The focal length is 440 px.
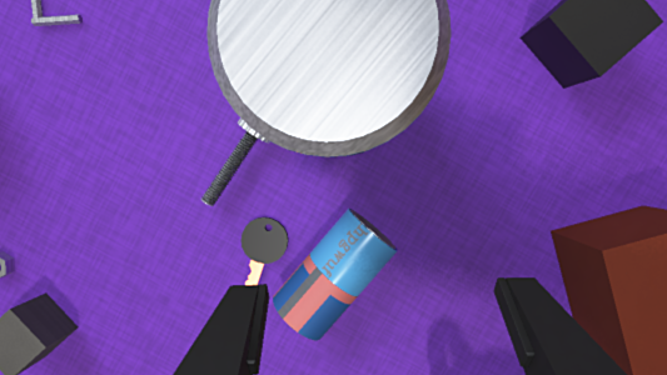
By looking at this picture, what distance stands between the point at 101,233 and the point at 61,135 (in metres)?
0.058

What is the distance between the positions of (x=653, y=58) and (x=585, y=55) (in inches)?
2.54

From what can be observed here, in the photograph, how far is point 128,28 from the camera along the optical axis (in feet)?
0.789

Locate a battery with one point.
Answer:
[333, 275]

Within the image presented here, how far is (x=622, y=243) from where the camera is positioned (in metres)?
0.188

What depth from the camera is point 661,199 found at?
232 millimetres

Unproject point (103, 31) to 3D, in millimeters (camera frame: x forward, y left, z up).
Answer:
(241, 123, 84)

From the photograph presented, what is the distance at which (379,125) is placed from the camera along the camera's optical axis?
11.7cm

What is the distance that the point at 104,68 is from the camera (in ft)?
0.797

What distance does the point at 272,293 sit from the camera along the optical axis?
0.247 metres

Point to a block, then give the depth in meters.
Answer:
(661,304), 0.186 meters

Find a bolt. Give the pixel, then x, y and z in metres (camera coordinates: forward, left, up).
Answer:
(232, 164), at (0.231, 0.052, 0.012)

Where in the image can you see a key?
(263, 245)

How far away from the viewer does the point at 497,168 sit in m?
0.235

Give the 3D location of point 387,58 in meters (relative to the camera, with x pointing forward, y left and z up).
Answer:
(0.115, -0.014, 0.034)

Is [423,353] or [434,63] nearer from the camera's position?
[434,63]

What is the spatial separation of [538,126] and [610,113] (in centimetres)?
3.8

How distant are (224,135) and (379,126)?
145 mm

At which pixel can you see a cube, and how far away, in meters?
(592, 28), 0.194 meters

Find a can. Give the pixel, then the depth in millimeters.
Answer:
(328, 51), 116 millimeters

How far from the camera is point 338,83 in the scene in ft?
0.382

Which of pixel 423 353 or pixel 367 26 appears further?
pixel 423 353
